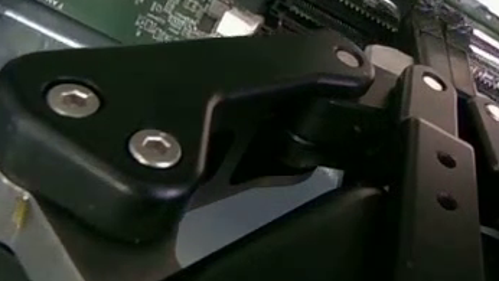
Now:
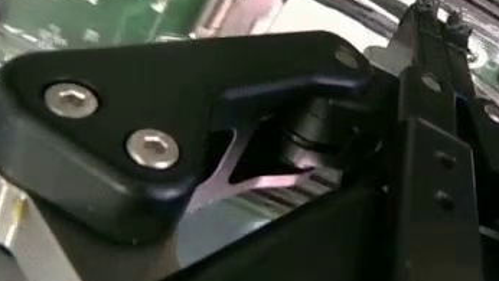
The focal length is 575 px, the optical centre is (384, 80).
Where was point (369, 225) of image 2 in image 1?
on the gripper
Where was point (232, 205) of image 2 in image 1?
hidden
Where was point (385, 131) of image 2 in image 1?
on the gripper
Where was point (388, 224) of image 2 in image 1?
on the gripper
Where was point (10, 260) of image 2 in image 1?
on the gripper
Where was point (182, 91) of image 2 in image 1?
on the gripper
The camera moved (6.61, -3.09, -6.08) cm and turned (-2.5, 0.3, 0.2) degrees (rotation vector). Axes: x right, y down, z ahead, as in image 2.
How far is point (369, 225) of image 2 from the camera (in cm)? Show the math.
In image 1: it moves with the camera, so can't triangulate
Depth by eye: about 8.1 cm
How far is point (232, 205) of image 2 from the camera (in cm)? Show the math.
In image 1: hidden, so can't triangulate
Depth by eye: about 25.2 cm
